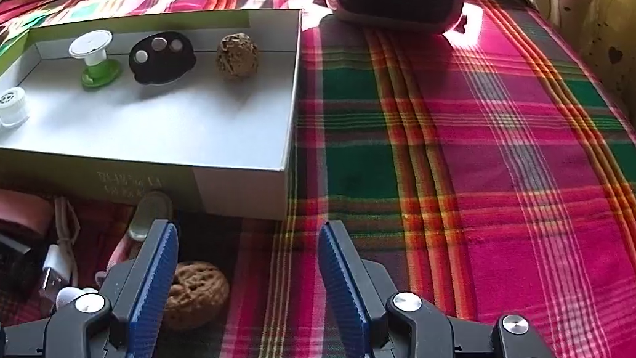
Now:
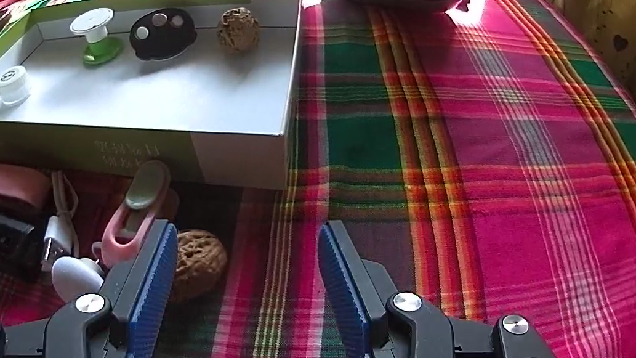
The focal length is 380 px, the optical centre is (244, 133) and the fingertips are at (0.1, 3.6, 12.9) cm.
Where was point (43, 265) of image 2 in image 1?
[42, 290]
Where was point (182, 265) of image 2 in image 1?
[187, 297]
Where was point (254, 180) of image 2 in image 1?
[255, 211]
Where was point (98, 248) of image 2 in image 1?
[101, 278]
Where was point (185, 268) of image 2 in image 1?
[189, 301]
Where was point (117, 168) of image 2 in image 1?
[119, 197]
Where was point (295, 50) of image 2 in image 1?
[295, 77]
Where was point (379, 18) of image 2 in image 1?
[377, 42]
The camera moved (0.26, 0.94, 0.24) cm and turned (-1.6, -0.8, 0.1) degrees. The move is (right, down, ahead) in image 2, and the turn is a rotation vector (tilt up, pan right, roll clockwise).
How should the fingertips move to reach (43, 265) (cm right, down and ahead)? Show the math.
Match in image 1: (42, 290)
Lens distortion: too large to triangulate
Estimated depth ≈ 14.3 cm
Right of the camera ≈ -8.9 cm
Down from the camera ≈ 5.8 cm
From the fingertips = (right, down, depth) − fingertips = (-8.9, 5.8, 14.3) − (0.1, 3.6, 12.9) = (-9.0, 2.2, 1.4) cm
Between the fingers? no
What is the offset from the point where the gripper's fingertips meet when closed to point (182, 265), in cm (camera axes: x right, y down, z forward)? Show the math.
Match in image 1: (187, 297)
Lens distortion: too large to triangulate
Estimated depth ≈ 12.6 cm
Right of the camera ≈ -2.2 cm
Down from the camera ≈ 4.6 cm
From the fingertips = (right, down, depth) − fingertips = (-2.2, 4.6, 12.6) − (0.1, 3.6, 12.9) = (-2.3, 1.0, -0.3) cm
Between the fingers? maybe
